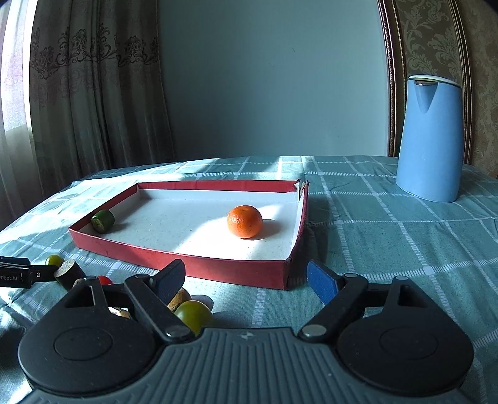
Given that the orange mandarin won't move, must the blue kettle go left or right to reach it?

Left.

For a robot that picked up the red shallow box at (199, 262), which way would it carry it to reach the blue kettle, left or right in the frame?

Right.

Does the orange mandarin span more than 2cm in width?

Yep.

